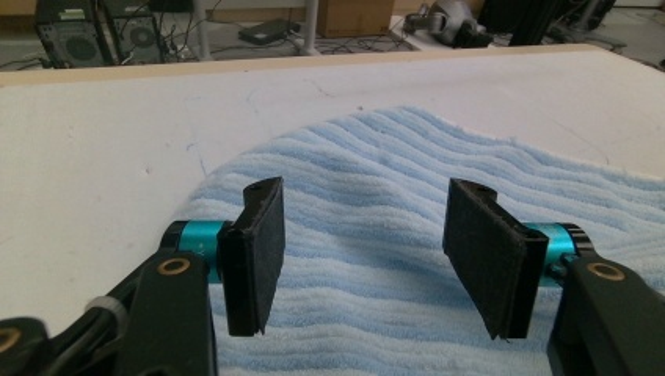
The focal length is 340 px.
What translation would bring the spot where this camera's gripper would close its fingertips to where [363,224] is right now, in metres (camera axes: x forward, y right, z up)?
(0.077, 0.007, -0.013)

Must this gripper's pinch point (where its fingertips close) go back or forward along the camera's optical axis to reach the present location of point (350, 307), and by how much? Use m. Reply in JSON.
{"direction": "forward", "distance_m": 0.044}

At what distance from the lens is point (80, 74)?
298mm

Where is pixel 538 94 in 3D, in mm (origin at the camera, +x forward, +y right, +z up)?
(389, 237, 108)

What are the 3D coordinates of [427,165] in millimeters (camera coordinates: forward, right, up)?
(248, 69, 17)

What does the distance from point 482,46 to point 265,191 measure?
2672 mm

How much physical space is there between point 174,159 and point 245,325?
18.2 centimetres

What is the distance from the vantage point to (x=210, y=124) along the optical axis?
26.2cm

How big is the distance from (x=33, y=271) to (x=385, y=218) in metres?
0.172

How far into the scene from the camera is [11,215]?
0.583 ft

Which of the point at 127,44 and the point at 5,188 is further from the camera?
the point at 127,44

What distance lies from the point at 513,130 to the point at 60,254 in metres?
0.349

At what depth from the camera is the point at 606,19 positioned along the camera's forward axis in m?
3.501

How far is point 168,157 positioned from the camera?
227 millimetres

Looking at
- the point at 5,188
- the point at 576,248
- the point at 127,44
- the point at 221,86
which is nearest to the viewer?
the point at 576,248

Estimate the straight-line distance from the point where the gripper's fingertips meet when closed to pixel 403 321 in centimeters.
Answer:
7.6

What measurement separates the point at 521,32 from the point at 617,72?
41.05 inches

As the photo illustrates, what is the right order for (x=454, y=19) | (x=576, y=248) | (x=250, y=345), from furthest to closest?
(x=454, y=19)
(x=250, y=345)
(x=576, y=248)

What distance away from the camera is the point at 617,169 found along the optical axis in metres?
0.287

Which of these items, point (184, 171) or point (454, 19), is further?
point (454, 19)

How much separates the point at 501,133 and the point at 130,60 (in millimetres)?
1516

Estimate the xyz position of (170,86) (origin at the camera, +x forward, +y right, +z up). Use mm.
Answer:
(299, -143, 89)

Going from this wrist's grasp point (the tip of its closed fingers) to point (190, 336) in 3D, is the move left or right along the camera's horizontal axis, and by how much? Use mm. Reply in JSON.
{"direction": "left", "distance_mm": 31}

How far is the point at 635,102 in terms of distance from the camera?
0.410 m

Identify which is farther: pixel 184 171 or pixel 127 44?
pixel 127 44

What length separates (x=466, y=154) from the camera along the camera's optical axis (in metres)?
0.272

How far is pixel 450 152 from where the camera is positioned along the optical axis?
266 millimetres
